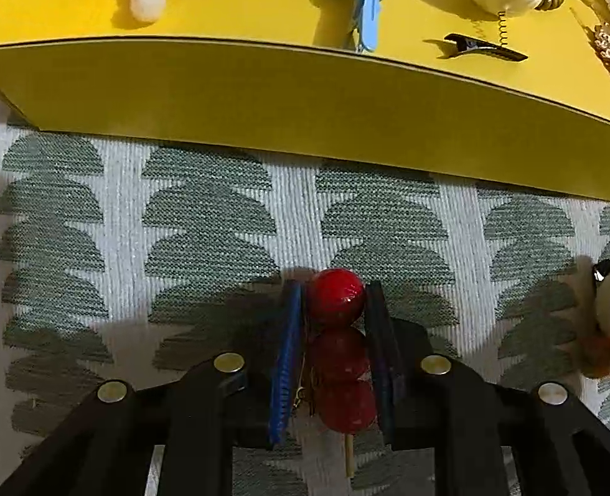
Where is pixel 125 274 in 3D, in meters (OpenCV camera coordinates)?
(-0.061, 0.010, 0.122)

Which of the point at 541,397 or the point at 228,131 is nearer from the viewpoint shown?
the point at 541,397

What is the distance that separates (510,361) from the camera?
0.137 m

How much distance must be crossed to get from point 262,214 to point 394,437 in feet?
0.286

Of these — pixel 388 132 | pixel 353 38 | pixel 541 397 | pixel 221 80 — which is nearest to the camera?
pixel 541 397

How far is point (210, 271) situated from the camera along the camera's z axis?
12.8 cm

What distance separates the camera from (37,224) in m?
0.116

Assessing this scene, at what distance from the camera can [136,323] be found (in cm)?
12.1

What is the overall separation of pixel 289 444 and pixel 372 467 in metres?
0.033

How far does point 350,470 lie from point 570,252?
0.127 metres

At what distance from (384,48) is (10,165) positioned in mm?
152

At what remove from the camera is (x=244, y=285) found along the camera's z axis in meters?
0.129

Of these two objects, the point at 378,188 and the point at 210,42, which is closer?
the point at 210,42

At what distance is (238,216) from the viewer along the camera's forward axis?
131 millimetres

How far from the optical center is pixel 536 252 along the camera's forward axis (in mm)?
140

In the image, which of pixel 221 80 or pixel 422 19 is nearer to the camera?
pixel 221 80

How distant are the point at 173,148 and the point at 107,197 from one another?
3.0cm

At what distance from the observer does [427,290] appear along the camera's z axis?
13.6cm

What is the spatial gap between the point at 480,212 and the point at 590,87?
0.098m

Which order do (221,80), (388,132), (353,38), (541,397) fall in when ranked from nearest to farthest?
(541,397) → (221,80) → (388,132) → (353,38)

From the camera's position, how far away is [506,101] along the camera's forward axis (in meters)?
0.079

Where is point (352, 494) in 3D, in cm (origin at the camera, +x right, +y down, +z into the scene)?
(1.6, 9.6, 12.6)

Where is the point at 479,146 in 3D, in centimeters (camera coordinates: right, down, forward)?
(5.3, -3.0, 10.5)
